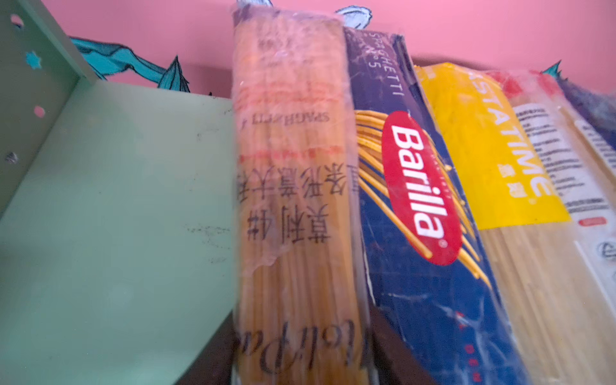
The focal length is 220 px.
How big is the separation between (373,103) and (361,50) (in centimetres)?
4.6

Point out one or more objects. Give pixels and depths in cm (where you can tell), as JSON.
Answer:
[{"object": "clear spaghetti pack", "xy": [293, 200]}, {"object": "dark blue Barilla pack", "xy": [417, 186], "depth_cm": 11.1}]

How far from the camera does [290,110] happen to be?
98 mm

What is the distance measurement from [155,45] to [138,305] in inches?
12.13

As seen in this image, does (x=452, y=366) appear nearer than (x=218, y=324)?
Yes

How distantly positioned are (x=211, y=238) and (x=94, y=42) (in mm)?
331

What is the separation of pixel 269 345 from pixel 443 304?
7.3 cm

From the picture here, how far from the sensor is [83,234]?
0.385 ft

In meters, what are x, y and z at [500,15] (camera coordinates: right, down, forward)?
(0.236, -0.189, 0.257)

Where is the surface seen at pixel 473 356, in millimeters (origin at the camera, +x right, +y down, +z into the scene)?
(66, 62, 84)

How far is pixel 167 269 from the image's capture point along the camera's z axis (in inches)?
4.66

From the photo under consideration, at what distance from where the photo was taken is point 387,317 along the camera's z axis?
0.091m

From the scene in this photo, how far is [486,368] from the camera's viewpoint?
0.082 meters

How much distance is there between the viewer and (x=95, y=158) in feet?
0.438

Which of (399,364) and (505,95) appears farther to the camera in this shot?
(505,95)

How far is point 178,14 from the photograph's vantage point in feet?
0.837

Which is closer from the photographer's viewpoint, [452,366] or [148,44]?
[452,366]

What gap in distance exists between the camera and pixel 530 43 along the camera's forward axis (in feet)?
0.937
